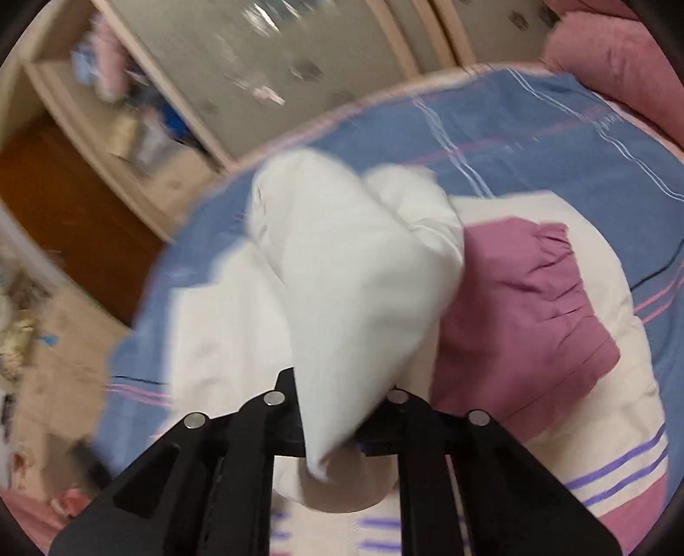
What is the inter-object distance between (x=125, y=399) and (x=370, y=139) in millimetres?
731

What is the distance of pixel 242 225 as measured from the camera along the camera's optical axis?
46.5 cm

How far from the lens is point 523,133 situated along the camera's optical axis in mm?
321

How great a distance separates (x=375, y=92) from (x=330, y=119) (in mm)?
241

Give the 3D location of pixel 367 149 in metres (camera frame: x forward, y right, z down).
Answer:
(0.488, 0.051, -0.256)

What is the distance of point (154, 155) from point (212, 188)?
0.554 meters

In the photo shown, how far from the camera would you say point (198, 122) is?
83.0 centimetres

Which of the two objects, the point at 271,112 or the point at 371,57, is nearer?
the point at 371,57

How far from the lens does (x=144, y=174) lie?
106.0 centimetres

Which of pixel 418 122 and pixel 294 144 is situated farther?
pixel 294 144

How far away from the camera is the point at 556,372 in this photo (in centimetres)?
12.5

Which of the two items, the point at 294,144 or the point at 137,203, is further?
the point at 137,203

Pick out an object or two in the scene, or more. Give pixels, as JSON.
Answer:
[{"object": "pink quilt", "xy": [622, 53]}]

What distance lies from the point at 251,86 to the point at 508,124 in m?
0.863

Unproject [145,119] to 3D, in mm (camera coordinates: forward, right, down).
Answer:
(819, -903, -739)

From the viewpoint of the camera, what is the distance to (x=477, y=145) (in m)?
0.363

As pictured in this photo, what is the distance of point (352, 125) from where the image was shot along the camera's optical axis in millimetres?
613

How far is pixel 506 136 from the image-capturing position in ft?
1.113
